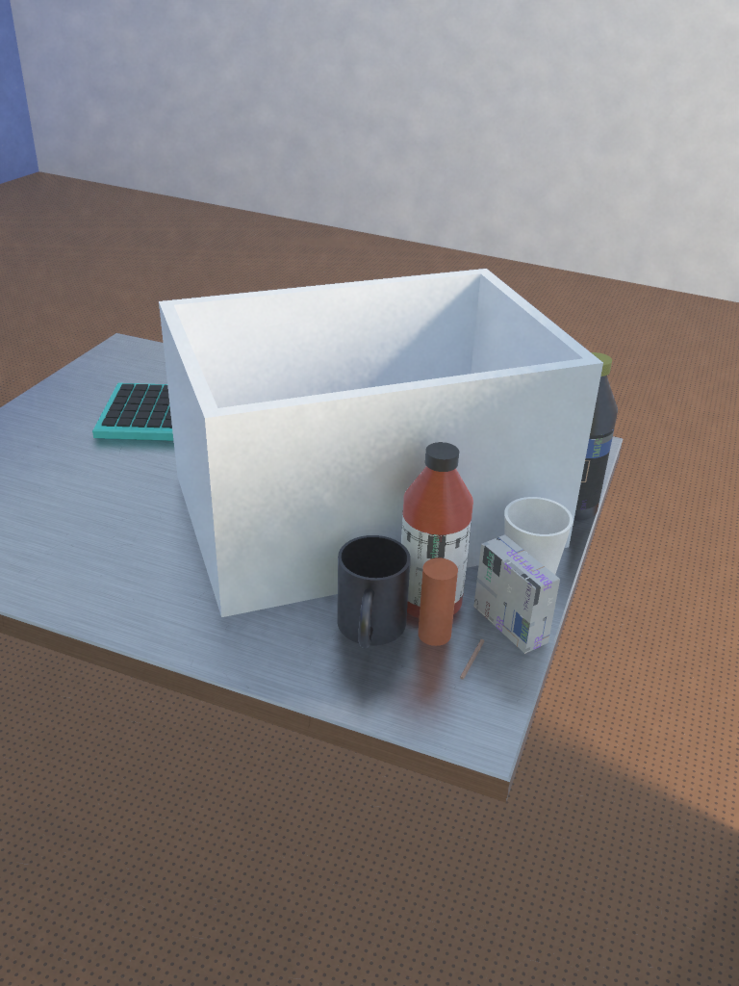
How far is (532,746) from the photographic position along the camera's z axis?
1.636 metres

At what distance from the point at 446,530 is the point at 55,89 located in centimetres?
431.0

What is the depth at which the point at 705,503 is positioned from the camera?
230.0 cm

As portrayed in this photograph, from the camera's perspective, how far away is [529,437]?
2.911 feet

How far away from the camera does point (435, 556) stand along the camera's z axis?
843 millimetres

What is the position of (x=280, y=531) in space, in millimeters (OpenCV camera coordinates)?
(-83, 35, 848)

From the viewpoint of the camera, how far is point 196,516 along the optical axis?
3.112 ft

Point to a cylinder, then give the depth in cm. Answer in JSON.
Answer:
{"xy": [437, 601], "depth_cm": 82.7}

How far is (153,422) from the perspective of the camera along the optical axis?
1.156 meters

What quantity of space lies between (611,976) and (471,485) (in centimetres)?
83.6

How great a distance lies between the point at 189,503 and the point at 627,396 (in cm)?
204.5

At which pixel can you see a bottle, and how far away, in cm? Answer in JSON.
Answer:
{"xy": [437, 520], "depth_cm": 82.0}

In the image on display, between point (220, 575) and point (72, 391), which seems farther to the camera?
point (72, 391)

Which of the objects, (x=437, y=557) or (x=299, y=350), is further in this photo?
(x=299, y=350)

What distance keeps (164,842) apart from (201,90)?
11.348ft

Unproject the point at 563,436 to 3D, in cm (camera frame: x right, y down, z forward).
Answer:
(19.1, -5.6, 90.1)

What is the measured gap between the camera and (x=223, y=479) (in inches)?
31.38

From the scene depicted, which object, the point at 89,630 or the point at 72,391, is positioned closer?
the point at 89,630

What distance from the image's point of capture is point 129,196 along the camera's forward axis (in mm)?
4318
